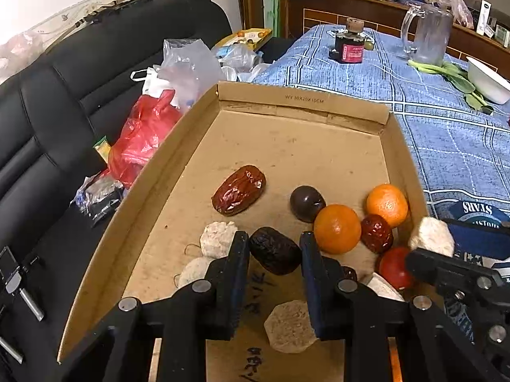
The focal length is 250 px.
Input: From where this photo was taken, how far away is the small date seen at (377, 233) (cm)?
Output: ~15.7cm
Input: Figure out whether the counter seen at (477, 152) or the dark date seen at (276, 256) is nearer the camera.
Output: the dark date
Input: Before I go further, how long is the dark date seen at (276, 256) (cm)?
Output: ~2.8cm
